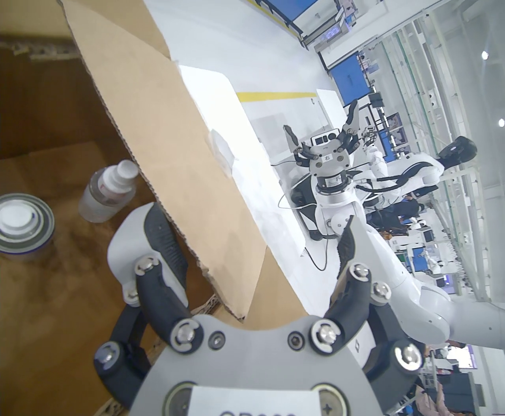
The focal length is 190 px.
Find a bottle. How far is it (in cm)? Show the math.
Location: (111, 188)
Edges: (93, 175), (124, 206)
Size in pixels = sqrt((124 - 93)**2 + (206 - 175)**2) = 44 px
True size ~ 3.8 cm
Depth = focal length * true size / size in pixels = 190 * 3.8 / 44 = 16.4 cm
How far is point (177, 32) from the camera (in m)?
1.306
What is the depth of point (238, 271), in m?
0.187
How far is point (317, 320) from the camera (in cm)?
6.1
